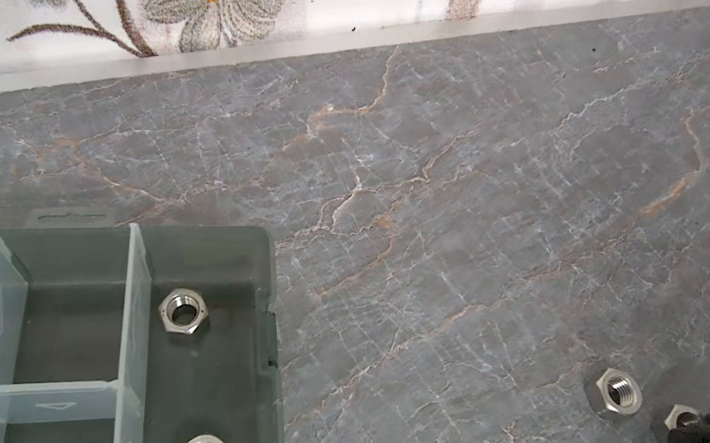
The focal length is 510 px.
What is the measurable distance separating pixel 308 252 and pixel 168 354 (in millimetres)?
97

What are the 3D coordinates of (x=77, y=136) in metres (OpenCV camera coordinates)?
(-0.175, -0.050, 0.301)

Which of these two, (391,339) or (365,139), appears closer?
(391,339)

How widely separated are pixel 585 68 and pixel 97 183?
1.227 ft

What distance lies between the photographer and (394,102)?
375 mm

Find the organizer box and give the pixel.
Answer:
[269, 369]

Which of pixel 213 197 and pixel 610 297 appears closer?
pixel 213 197

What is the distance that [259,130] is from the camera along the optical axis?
33.5 centimetres

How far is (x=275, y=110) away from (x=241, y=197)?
71 millimetres

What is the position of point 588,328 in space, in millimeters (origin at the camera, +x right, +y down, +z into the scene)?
(135, 61, 317)

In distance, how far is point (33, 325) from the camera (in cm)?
23.7

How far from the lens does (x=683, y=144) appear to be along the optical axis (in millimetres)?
416

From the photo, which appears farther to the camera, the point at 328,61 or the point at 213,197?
the point at 328,61

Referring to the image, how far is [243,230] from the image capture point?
243 millimetres

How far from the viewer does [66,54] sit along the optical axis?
13.60 inches

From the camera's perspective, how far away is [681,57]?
471 millimetres

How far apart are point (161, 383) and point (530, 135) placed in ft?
0.966

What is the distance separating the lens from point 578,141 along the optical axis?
15.51 inches
